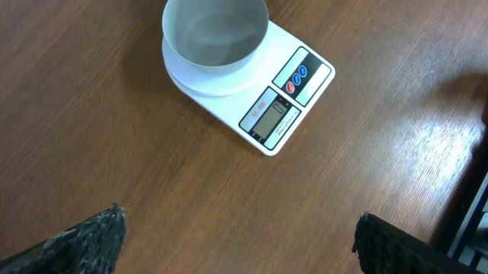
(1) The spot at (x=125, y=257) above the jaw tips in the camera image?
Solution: No.
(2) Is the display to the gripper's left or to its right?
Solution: Right.
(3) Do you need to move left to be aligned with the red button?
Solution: No.
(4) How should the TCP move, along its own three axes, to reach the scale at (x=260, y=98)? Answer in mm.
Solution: 21 millimeters to the right, 25 millimeters down, 242 millimeters forward.
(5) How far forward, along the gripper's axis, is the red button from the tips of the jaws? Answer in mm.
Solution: 254 millimeters.
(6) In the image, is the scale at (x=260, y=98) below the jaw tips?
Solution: No.
